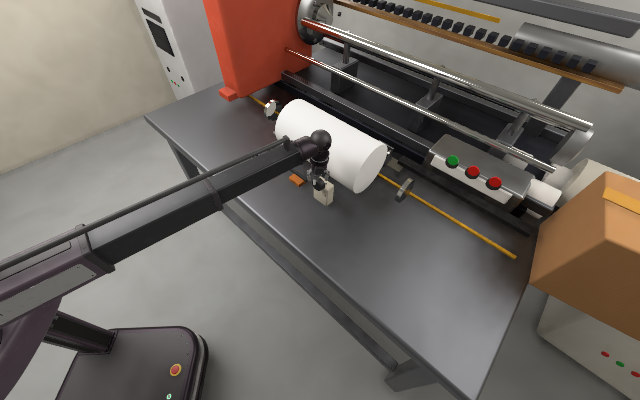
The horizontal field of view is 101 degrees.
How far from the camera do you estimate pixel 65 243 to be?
1.877 ft

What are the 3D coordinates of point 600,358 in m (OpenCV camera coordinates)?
(1.446, 0.817, 1.372)

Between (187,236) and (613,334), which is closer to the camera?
(613,334)

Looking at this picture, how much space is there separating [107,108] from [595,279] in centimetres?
356.7

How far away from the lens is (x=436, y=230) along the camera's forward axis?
1105mm

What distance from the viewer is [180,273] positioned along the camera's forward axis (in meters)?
1.766

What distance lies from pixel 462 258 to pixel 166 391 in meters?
1.366

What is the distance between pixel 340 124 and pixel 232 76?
30.04 inches

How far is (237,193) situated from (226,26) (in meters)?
1.000

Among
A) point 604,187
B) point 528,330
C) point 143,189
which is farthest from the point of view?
point 143,189

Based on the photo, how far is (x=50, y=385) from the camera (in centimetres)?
137.6

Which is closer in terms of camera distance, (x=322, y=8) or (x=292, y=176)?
(x=292, y=176)

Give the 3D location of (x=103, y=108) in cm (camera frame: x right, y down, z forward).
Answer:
(-207.3, -87.6, 254.8)

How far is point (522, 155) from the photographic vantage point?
104.9cm

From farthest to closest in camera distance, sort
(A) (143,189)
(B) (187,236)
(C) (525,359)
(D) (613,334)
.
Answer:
(A) (143,189) > (B) (187,236) > (C) (525,359) > (D) (613,334)

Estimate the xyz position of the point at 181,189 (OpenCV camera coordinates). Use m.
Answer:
(-0.341, -0.026, 0.654)

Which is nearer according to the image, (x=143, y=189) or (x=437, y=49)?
(x=143, y=189)

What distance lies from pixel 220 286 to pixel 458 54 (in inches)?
102.87

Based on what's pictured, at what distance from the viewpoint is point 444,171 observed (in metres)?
1.206

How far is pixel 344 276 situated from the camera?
970 mm

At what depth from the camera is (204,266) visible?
1.801 metres

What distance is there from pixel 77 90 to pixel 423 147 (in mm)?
2916

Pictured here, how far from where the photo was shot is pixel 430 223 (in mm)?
1126
